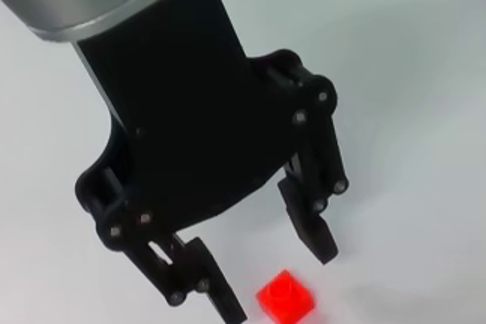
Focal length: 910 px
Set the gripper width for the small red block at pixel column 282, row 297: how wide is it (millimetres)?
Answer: 16 millimetres
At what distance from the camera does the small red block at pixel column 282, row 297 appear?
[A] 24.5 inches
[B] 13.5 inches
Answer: B
